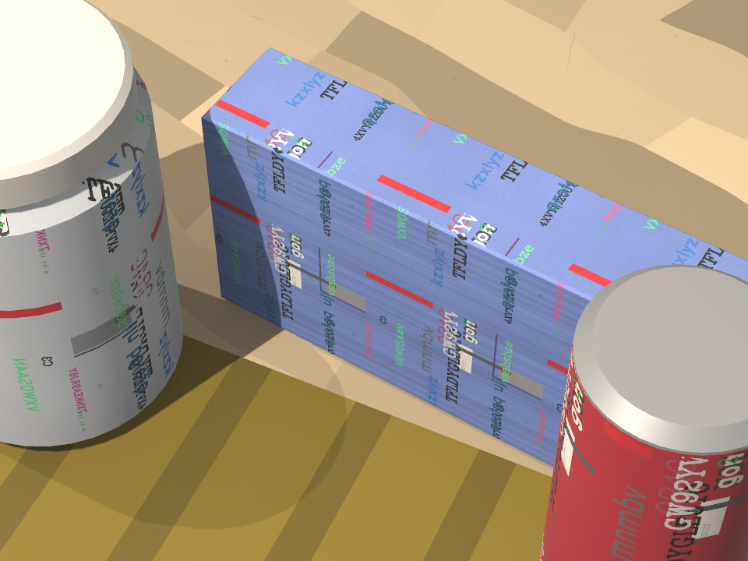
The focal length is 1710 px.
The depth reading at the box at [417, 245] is 482 mm.
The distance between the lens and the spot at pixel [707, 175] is 600 mm.
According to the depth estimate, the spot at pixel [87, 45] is 460 mm from the camera.
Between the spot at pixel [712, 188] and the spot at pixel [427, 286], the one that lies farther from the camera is the spot at pixel [712, 188].
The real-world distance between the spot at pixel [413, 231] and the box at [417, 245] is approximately 5 mm.
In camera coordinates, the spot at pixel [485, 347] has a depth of 498 mm.
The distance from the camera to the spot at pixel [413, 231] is 478 mm.
